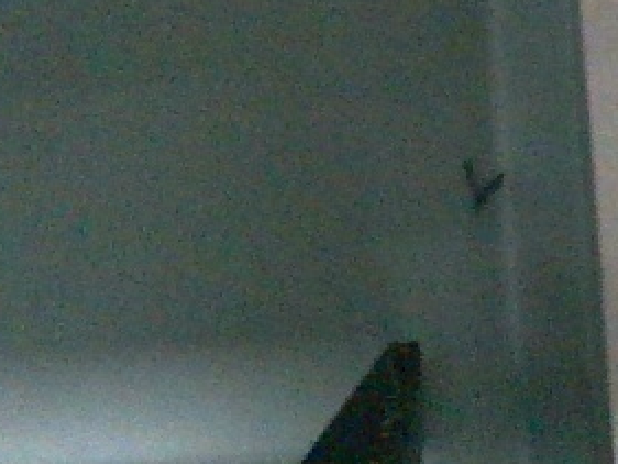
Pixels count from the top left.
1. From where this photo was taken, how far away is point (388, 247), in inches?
Approximately 4.4 inches.
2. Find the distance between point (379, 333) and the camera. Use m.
About 0.109 metres from the camera.
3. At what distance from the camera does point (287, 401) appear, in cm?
About 11.0 centimetres.
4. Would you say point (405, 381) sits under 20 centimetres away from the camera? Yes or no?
yes
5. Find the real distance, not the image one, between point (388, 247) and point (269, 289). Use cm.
~1.5 centimetres
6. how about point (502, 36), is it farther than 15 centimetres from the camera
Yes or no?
no
